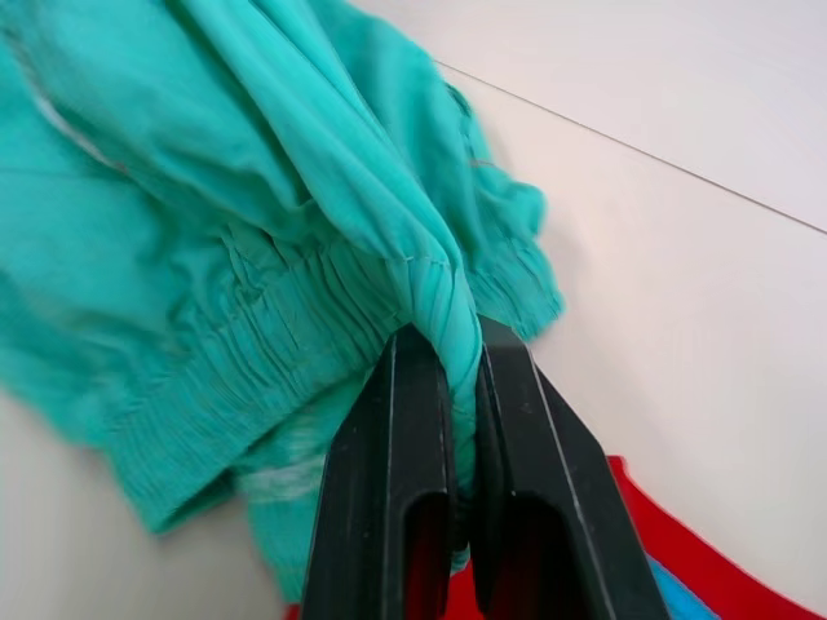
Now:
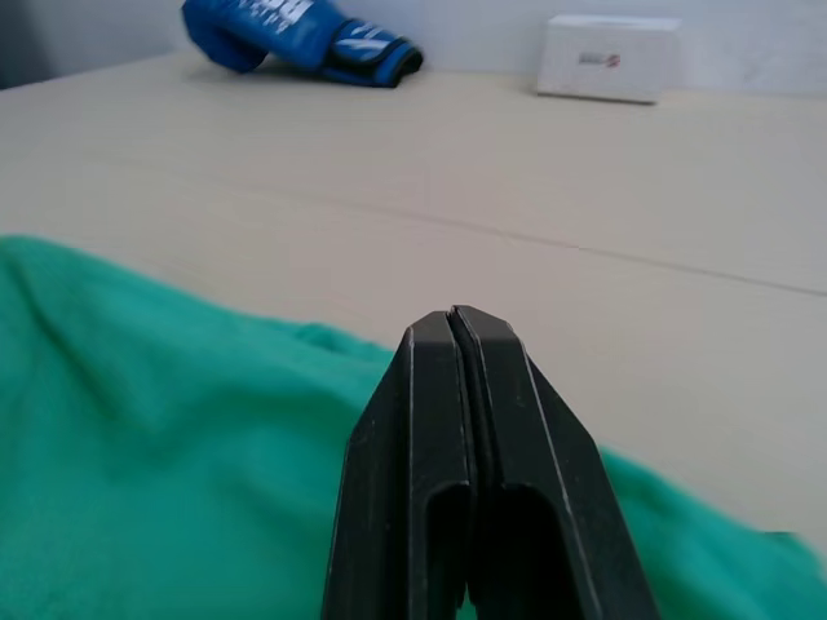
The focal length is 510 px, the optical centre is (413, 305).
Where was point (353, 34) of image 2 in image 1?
out of view
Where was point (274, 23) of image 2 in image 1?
out of view
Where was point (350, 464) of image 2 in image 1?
on the gripper
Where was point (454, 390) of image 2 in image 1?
on the gripper
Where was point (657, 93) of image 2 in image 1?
out of view
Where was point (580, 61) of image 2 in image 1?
out of view
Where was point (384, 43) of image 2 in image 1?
out of view
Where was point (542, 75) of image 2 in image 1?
out of view
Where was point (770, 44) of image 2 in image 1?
out of view
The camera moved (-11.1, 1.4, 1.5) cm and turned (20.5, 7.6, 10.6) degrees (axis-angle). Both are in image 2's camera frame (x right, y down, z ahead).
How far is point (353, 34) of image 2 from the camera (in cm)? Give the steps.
Same point in image 1: out of view, so can't triangulate
Estimated depth ≈ 58.5 cm
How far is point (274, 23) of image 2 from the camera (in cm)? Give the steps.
Same point in image 1: out of view, so can't triangulate
Estimated depth ≈ 57.3 cm
